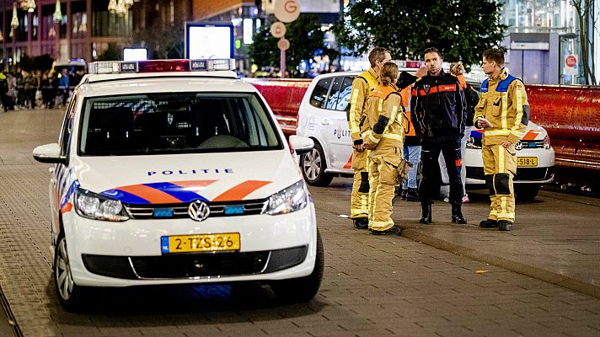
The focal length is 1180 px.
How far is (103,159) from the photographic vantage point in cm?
820

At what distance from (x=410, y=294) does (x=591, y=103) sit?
321 inches

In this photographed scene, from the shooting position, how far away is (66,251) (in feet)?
25.5

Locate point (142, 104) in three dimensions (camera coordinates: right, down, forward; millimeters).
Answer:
(-1173, -475, 8812)

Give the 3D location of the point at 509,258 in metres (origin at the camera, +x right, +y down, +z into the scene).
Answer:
(1.77, 0.76, 9.97)

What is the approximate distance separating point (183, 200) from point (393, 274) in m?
2.54

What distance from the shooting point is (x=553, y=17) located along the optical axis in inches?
1799

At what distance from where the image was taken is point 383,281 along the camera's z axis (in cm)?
912

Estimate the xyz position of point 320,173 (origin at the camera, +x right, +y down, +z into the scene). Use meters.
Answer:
(0.30, 0.07, 16.88)

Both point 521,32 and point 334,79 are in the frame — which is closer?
point 334,79

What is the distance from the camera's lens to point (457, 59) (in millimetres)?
26625

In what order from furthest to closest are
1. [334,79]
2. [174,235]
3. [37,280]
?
[334,79] > [37,280] > [174,235]

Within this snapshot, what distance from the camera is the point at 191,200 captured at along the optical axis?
753cm

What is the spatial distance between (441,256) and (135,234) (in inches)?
151

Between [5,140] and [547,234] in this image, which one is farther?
[5,140]

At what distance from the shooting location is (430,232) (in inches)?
460

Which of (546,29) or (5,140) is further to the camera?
(546,29)

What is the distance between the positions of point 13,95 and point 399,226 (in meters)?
42.2

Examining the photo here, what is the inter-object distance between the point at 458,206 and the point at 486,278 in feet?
10.4

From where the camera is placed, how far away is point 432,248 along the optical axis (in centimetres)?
1095

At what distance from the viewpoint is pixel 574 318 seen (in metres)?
7.68

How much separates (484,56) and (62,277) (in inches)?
218

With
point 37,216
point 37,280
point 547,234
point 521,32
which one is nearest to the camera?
point 37,280
